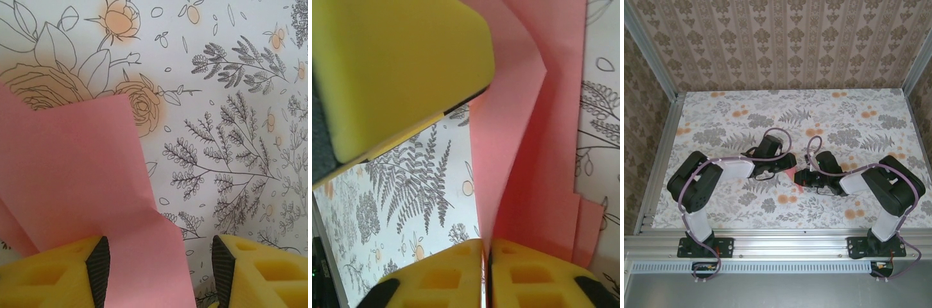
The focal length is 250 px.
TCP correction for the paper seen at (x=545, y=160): 2 centimeters to the right / 3 centimeters up
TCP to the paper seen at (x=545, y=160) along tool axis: 1 centimeter
